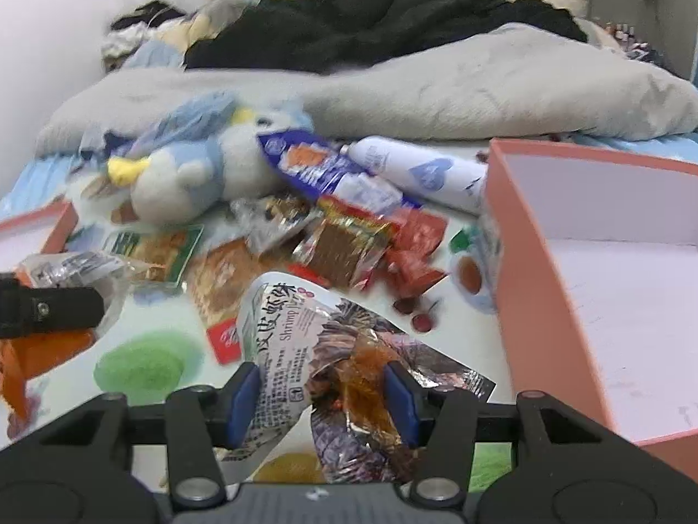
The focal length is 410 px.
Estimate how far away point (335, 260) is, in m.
0.391
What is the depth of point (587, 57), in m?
0.617
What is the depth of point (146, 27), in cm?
145.5
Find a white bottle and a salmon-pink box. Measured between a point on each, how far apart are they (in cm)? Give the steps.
White bottle: pixel (445, 179), depth: about 42.9 cm
Salmon-pink box: pixel (620, 262), depth: about 36.2 cm
Gap in the image plane: about 21.3 cm
Depth gap = 42.9 - 36.2 = 6.7 cm
Straight-line distance = sqrt(gap in the image plane^2 + depth gap^2) = sqrt(21.3^2 + 6.7^2) = 22.3 cm
